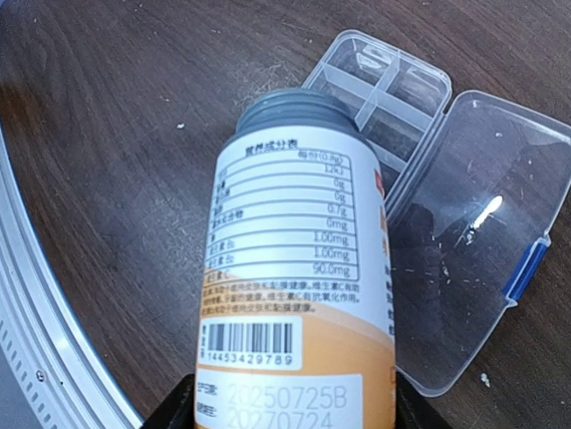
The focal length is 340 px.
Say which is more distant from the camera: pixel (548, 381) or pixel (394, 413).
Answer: Pixel (548, 381) is farther.
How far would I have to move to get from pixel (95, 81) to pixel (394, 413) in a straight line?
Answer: 28.4 centimeters
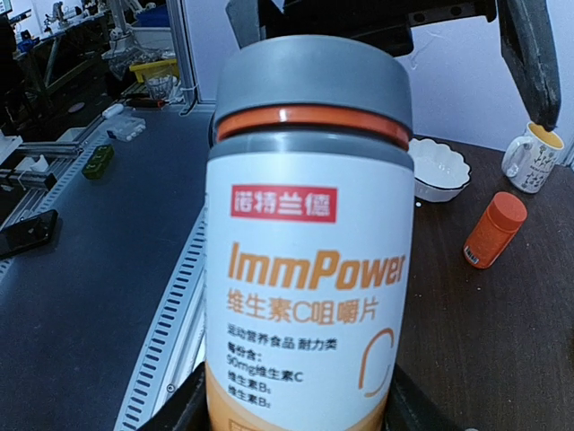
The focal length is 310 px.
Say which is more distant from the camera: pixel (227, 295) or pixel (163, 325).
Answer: Pixel (163, 325) is farther.
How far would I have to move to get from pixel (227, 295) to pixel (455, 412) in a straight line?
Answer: 34.3 centimeters
